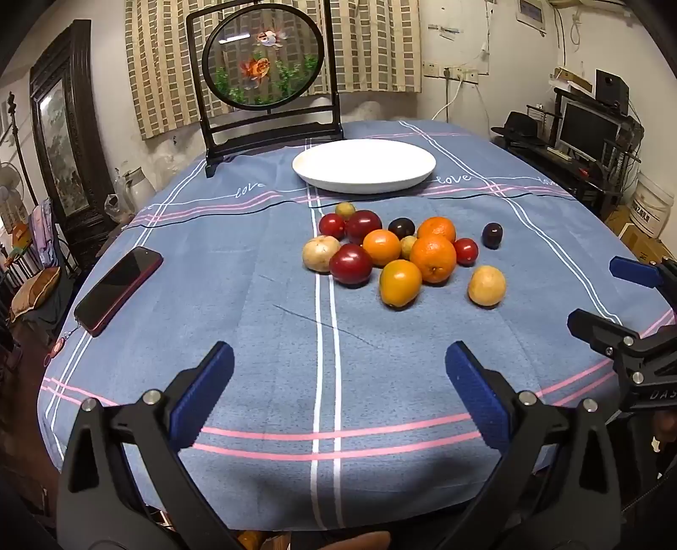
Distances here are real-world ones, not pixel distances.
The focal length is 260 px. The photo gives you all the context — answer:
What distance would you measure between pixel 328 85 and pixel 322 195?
927 millimetres

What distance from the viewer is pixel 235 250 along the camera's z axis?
30.8cm

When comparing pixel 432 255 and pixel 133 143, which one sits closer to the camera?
pixel 432 255

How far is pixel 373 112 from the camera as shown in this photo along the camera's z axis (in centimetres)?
115.9

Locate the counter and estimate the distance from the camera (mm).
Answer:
(253,338), 208 mm

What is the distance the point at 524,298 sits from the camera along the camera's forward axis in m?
0.213

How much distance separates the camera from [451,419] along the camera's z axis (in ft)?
0.446

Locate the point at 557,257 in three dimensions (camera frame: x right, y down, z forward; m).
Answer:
(0.284, -0.014, 0.249)

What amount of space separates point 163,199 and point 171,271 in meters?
0.263

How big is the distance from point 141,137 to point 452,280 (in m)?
1.641

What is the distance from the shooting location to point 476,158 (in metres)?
0.491

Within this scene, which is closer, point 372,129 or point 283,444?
point 283,444

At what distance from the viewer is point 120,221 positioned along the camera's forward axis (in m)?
1.041

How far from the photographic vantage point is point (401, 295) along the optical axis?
0.214 meters

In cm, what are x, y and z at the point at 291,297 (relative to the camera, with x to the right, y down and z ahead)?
(-4.4, 2.7, 24.2)

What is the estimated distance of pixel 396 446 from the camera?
0.415ft

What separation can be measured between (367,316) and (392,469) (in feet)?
0.426

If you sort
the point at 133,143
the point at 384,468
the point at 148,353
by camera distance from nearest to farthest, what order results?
the point at 384,468, the point at 148,353, the point at 133,143
